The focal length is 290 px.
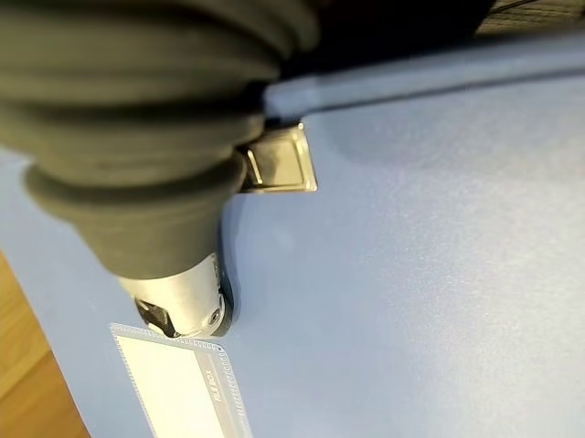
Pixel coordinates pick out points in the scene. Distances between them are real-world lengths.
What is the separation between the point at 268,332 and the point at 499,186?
0.275 ft

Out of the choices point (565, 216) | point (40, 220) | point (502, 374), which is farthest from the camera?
point (40, 220)

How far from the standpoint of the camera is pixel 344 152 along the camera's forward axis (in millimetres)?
74

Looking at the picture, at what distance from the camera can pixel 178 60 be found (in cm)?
5.3

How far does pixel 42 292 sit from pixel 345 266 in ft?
0.61

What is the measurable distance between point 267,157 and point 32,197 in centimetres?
6.0

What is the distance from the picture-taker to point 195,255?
0.09 meters

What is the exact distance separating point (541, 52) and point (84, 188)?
0.10m

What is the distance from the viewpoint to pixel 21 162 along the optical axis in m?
0.12

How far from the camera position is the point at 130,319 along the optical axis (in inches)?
5.53

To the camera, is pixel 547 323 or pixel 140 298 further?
pixel 140 298

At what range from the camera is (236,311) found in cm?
11.1

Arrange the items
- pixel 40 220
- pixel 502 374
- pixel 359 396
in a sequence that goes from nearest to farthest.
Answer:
pixel 502 374 → pixel 359 396 → pixel 40 220

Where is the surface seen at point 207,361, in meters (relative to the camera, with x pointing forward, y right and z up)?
(0.132, -0.032, -0.059)

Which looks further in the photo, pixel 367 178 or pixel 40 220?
pixel 40 220

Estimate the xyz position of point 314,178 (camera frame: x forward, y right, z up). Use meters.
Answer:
(0.079, 0.010, 0.015)

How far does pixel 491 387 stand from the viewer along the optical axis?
0.276 ft

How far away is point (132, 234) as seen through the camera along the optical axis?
0.246 ft

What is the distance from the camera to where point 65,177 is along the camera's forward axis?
0.214 feet

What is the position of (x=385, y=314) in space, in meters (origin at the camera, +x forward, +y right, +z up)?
(0.087, 0.033, -0.025)

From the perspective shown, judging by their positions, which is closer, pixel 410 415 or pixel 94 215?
pixel 94 215

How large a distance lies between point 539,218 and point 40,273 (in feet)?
0.72
